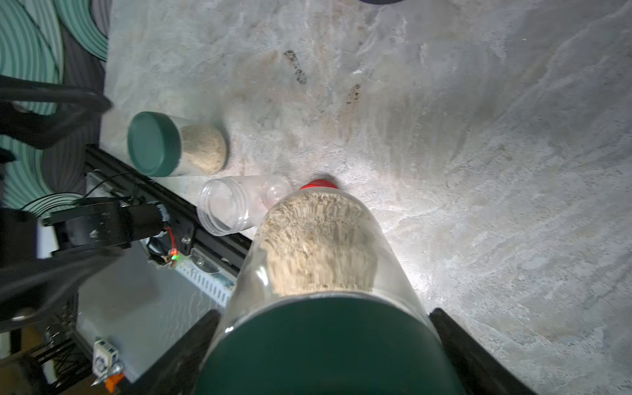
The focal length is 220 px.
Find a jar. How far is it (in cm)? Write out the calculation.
Pixel: (174, 145)
Endpoints: (177, 117), (177, 175)
Apparent size = 175 − 117 = 58 px
Physical size ≈ 7.9 cm
Distance from the camera = focal length × physical size ÷ apparent size = 220 × 7.9 ÷ 58 = 30.0 cm
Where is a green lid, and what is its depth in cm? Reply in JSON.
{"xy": [154, 145], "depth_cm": 29.4}
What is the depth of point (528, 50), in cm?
23.4
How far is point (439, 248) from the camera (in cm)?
28.2
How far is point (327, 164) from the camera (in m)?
0.328
